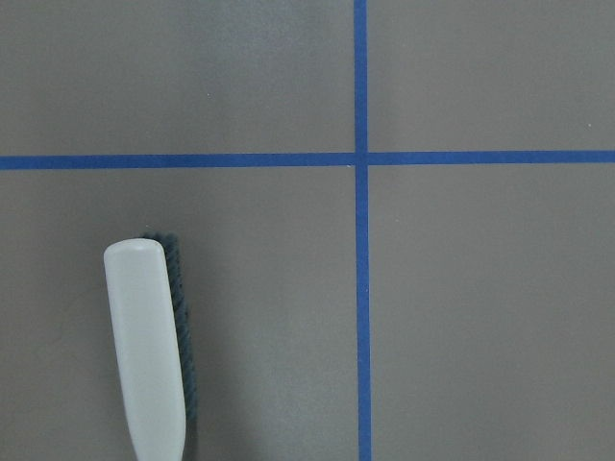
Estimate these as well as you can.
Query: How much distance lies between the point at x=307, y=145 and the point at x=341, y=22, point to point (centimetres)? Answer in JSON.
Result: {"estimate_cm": 9.8}
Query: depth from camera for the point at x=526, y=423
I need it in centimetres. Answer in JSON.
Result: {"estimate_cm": 36.2}
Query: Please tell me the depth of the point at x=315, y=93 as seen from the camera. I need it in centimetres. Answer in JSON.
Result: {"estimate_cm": 34.1}
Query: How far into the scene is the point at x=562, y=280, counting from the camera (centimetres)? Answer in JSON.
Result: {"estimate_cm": 36.0}
